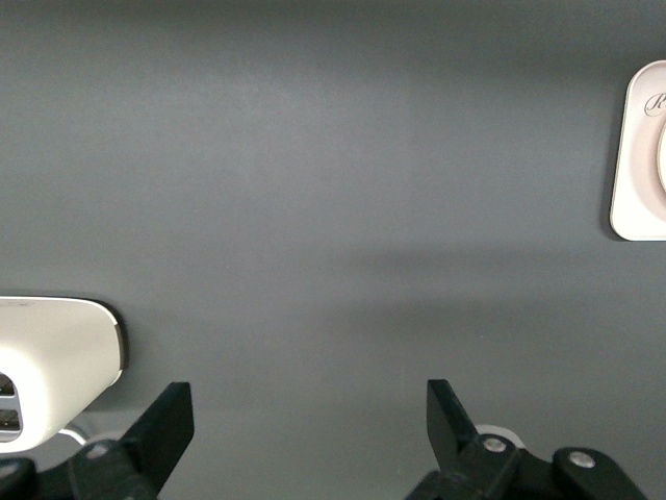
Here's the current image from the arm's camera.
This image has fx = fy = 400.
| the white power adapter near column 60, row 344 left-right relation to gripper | left |
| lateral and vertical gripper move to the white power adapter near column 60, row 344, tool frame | left 312 millimetres and down 69 millimetres |
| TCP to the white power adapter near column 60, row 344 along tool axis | 297 millimetres |
